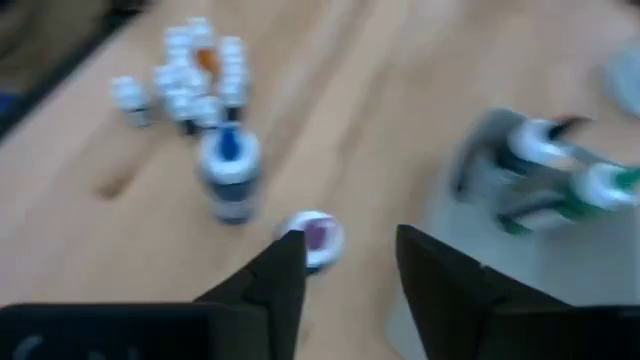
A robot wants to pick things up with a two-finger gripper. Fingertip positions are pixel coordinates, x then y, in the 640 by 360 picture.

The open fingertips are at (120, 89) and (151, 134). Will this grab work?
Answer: Yes

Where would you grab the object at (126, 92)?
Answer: [[112, 114], [161, 118]]

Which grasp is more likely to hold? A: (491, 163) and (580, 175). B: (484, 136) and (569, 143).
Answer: B

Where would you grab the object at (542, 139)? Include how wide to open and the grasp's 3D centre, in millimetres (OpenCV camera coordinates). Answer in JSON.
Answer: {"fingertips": [[520, 103], [554, 198]], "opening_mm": 75, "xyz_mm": [153, -24, 230]}

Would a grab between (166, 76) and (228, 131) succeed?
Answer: No

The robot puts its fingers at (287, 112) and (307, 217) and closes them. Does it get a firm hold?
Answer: No

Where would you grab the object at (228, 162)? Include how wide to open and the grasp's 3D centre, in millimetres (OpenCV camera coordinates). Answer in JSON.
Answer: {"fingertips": [[181, 172], [276, 164]], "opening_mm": 50, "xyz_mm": [-50, -8, 177]}

